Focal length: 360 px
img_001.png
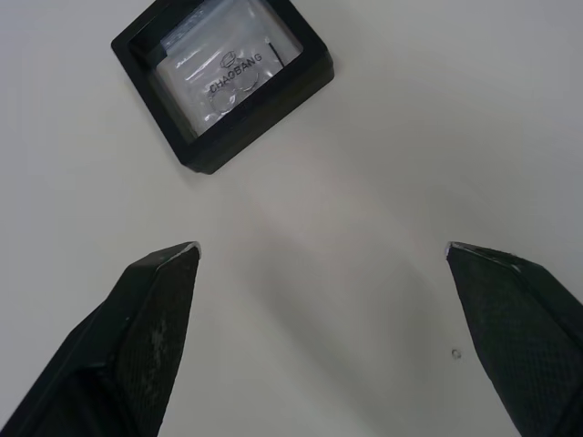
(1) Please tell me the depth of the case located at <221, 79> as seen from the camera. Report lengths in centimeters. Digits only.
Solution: 15.6
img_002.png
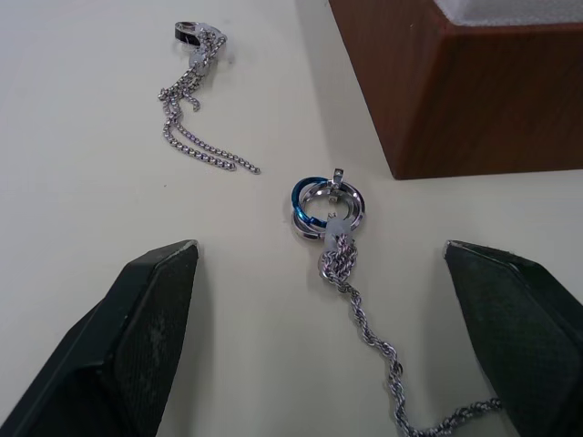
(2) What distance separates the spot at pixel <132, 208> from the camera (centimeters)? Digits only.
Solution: 11.4
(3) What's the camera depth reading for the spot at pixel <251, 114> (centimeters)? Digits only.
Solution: 14.2
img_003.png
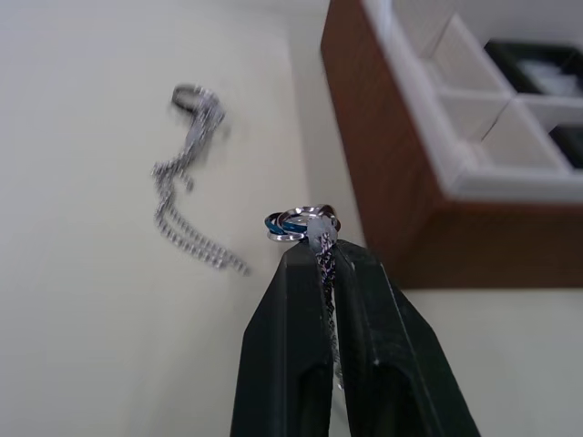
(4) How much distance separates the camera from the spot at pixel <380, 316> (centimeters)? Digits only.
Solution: 6.5
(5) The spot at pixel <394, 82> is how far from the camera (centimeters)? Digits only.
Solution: 12.3
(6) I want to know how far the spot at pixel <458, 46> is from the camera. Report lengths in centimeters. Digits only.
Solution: 20.3
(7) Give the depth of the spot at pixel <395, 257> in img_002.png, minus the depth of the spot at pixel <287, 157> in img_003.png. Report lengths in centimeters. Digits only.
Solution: -6.7
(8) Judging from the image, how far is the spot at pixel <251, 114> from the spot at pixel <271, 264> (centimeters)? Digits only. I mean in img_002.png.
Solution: 6.8
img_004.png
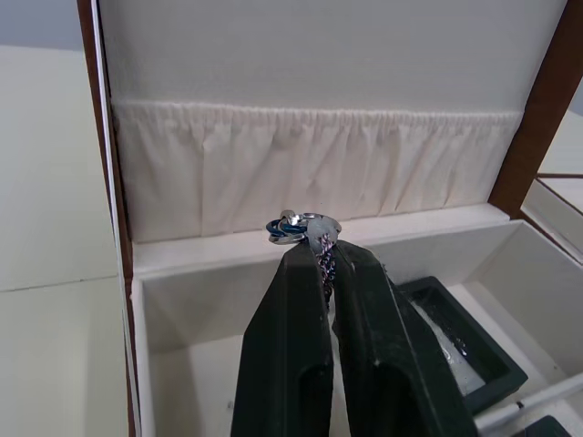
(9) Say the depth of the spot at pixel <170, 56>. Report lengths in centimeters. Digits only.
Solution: 12.8
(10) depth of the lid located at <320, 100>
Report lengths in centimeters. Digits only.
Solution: 15.7
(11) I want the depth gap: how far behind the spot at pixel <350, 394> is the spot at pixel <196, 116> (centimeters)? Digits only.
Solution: 6.9
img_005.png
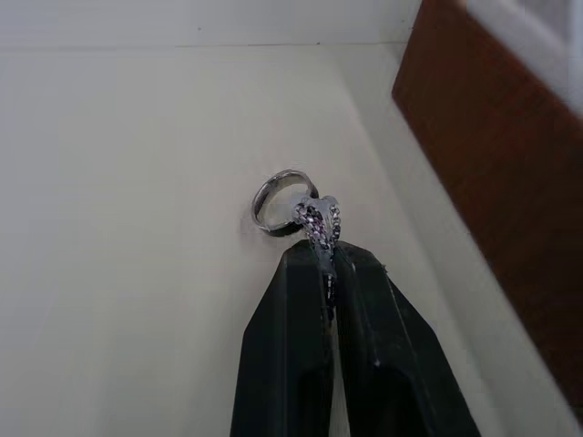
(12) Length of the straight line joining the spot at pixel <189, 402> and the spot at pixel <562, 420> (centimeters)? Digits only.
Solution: 9.7
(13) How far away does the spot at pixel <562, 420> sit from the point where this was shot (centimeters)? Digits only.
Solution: 9.3
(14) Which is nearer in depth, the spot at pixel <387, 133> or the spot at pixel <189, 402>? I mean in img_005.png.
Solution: spot at pixel <189, 402>
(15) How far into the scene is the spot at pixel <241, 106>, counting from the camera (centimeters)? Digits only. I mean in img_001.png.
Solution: 13.6
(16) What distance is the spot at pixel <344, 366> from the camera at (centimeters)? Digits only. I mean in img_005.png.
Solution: 7.4
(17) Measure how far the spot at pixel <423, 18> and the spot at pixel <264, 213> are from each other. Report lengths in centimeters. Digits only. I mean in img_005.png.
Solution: 9.9
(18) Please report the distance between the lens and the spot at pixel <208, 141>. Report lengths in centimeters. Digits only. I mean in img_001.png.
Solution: 13.9
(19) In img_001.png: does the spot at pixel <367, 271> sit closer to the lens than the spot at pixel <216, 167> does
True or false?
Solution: True
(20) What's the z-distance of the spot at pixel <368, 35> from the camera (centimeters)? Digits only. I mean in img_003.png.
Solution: 14.7
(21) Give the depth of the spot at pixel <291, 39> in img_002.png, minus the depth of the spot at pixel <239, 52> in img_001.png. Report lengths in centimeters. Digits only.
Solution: 2.8
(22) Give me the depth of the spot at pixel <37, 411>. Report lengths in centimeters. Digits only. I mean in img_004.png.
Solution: 14.5
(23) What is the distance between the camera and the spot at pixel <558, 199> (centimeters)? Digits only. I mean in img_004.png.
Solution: 31.7
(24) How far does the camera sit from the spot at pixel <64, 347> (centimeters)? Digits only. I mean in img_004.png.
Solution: 16.8
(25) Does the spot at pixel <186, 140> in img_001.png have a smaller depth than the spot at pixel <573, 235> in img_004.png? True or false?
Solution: True
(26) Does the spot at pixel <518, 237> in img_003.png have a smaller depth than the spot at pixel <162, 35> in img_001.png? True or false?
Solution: True
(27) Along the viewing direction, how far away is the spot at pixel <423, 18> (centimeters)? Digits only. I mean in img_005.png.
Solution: 14.0
